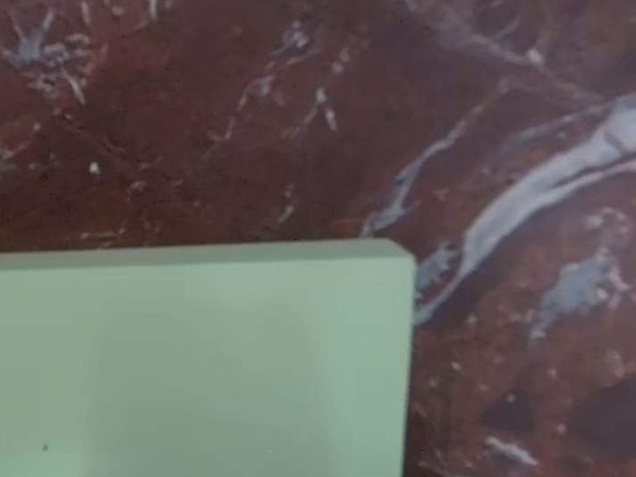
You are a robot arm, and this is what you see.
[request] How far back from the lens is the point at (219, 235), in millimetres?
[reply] 97 mm
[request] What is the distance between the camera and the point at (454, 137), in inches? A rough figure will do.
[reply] 4 in
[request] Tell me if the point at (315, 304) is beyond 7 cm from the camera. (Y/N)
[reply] Y
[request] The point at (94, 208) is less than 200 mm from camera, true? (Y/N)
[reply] Y
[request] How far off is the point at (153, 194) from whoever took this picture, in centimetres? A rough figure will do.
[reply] 9 cm
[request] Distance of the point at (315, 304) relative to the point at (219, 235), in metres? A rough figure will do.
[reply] 0.02 m
